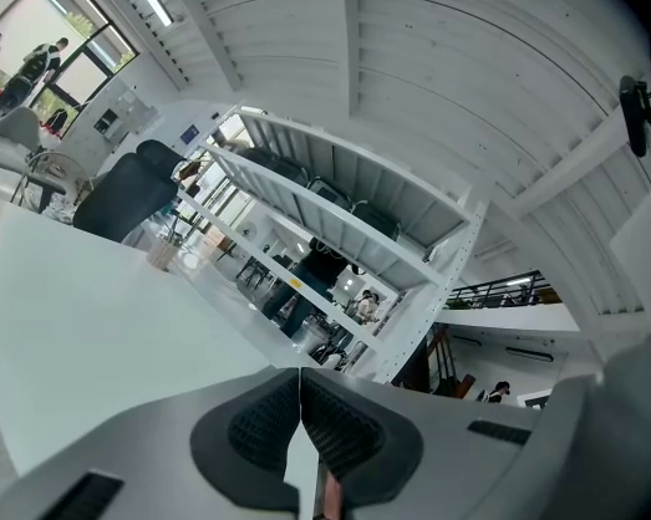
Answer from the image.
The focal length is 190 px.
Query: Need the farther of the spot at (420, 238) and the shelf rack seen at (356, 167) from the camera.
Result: the spot at (420, 238)
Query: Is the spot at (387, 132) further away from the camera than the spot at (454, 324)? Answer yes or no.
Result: no
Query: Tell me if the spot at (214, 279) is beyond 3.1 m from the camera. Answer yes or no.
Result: no
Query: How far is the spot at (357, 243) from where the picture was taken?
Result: about 1.30 m
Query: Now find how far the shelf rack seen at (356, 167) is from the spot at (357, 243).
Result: about 0.56 m
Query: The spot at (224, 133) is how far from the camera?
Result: about 5.11 m
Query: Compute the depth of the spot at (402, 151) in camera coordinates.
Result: about 1.90 m
